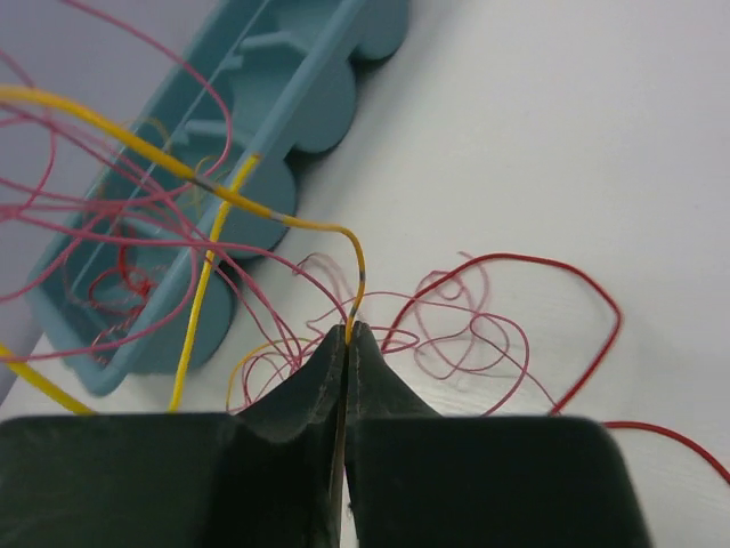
Please compare pixel (261,195) and pixel (680,437) and say which is nearer to the camera.
A. pixel (261,195)
B. pixel (680,437)
B
At what distance from the camera does pixel (457,248) appear?
A. 32.8 cm
B. 105.3 cm
C. 58.7 cm
A
Pixel (102,270) or pixel (153,320): which one is farther away from the camera?
A. pixel (102,270)
B. pixel (153,320)
A
distance camera pixel (283,275)
A. 41.9 cm
B. 10.4 cm
C. 83.9 cm
D. 20.9 cm
A
What's the depth of pixel (203,405) in this frame?
A. 8.1 cm
B. 13.7 cm
C. 39.5 cm
D. 23.3 cm
C
